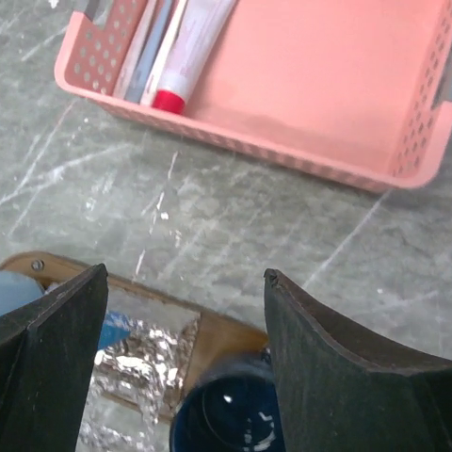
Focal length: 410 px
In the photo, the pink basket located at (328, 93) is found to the right of the gripper.
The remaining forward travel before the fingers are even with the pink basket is 246 mm.
